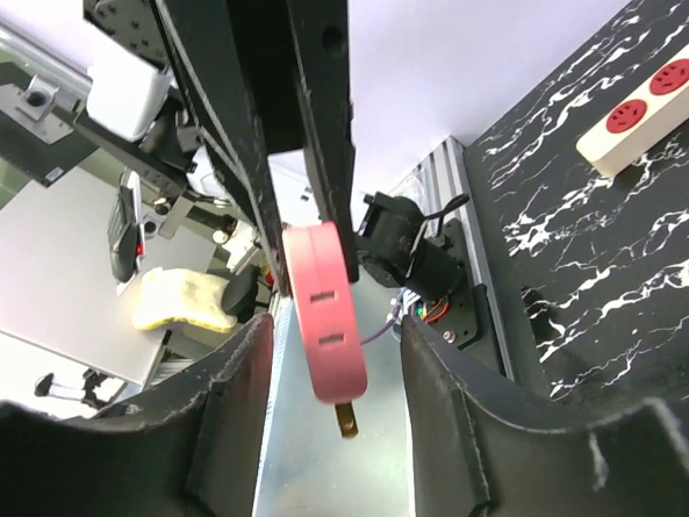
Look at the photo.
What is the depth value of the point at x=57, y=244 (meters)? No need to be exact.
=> Depth: 2.20 meters.
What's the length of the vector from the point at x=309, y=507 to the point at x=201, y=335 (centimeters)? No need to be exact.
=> I'd say 200 centimeters.
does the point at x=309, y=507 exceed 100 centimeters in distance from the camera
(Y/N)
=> N
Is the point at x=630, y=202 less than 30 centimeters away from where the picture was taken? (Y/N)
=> N
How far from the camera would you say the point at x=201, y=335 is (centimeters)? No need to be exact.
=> It's about 244 centimeters away.
